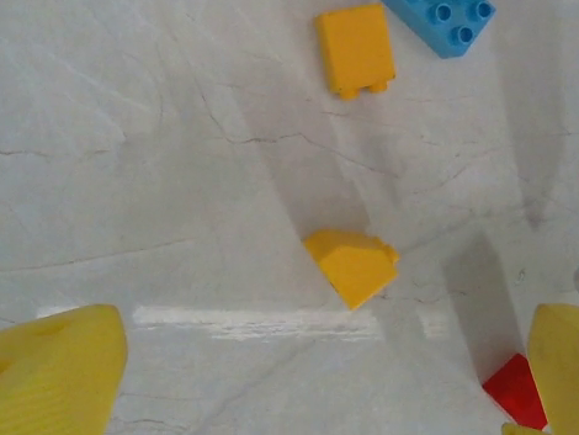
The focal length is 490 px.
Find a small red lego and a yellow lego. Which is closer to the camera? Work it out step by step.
Small red lego: pixel (511, 388), depth ≈ 27.8 cm
Yellow lego: pixel (352, 33), depth ≈ 23.1 cm
Comparison: 23.1 < 27.8
Closer: yellow lego
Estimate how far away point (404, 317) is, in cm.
27.2
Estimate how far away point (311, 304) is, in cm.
25.6
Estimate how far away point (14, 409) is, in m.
0.062
